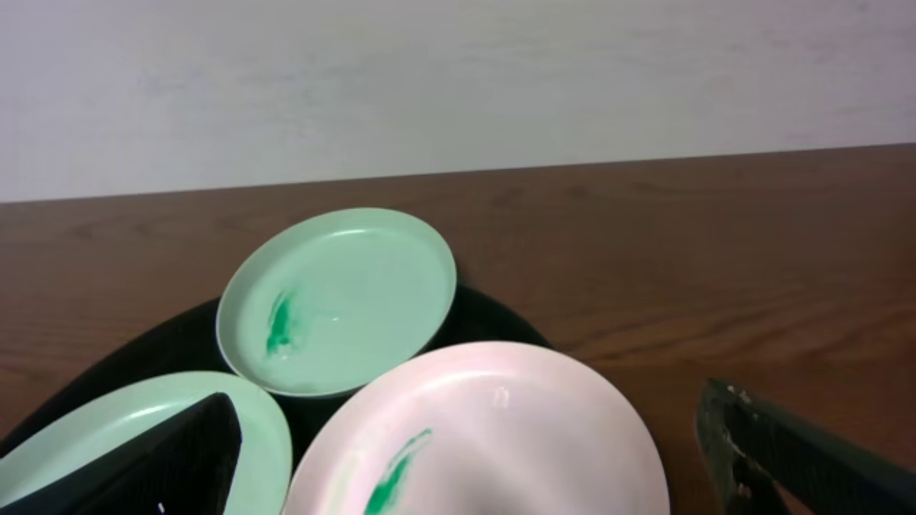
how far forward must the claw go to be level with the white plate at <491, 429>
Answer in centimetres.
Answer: 12.6 centimetres
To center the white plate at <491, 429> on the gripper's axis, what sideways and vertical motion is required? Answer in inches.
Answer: 0.8 inches right / 5.0 inches down
